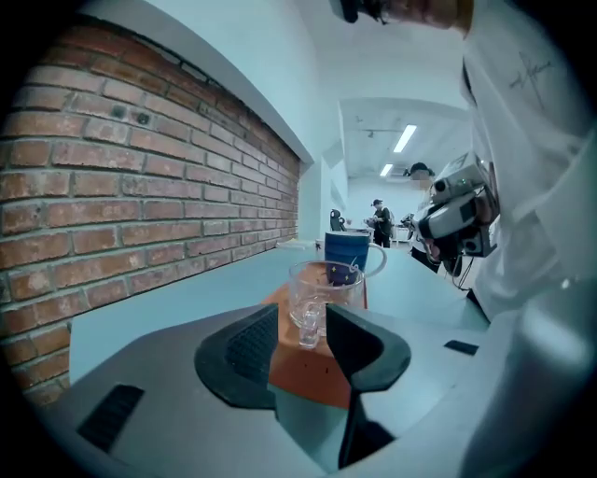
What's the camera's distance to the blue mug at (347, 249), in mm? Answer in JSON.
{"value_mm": 199}

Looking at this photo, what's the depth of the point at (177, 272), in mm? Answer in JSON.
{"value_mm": 320}

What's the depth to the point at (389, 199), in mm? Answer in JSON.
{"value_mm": 4113}

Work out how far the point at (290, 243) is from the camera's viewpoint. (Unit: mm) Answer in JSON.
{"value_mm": 910}

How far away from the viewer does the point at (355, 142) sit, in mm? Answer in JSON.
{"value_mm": 2976}

